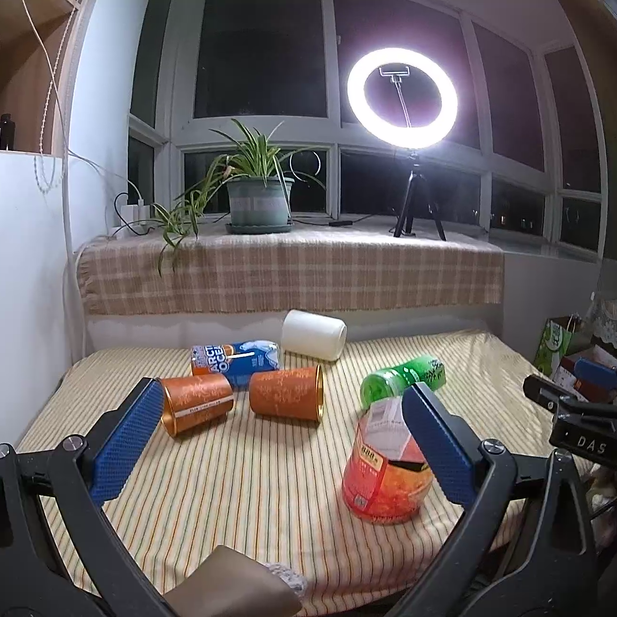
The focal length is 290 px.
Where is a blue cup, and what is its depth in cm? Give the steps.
Pixel: (238, 360)
Edges: (204, 368), (279, 361)
Size in pixels = sqrt((279 - 204)^2 + (368 - 361)^2) = 75 px
Real size ≈ 10.1 cm
Depth = focal length * real size / size in pixels = 290 * 10.1 / 75 = 39.1 cm
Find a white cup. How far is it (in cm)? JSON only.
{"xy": [313, 334], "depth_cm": 46.2}
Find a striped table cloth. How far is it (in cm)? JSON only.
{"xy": [232, 499], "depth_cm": 22.8}
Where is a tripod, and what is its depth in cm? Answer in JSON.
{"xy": [415, 180], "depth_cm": 55.6}
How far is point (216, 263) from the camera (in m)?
0.497
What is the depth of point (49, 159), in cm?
36.1
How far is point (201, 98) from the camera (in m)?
1.015
